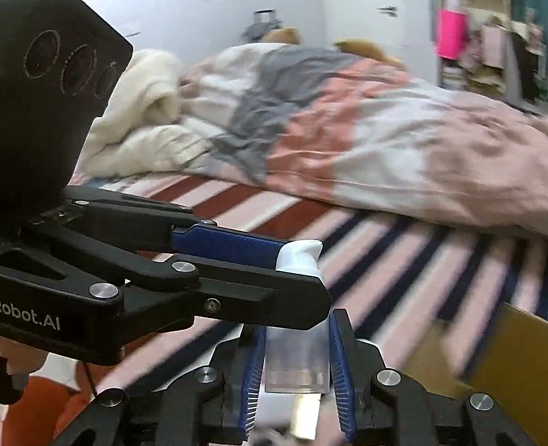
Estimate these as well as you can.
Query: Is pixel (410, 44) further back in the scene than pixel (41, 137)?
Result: Yes
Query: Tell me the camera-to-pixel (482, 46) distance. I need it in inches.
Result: Roughly 66.3 inches
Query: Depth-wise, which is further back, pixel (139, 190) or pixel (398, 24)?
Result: Pixel (398, 24)
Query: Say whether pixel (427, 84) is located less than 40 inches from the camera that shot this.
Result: Yes
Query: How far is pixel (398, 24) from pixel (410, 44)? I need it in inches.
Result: Roughly 9.0 inches
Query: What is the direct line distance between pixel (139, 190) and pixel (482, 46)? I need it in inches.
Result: Roughly 96.5 inches
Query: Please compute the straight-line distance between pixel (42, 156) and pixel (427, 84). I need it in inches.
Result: Roughly 30.7 inches
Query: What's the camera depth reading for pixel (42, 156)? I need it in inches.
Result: Roughly 3.2 inches
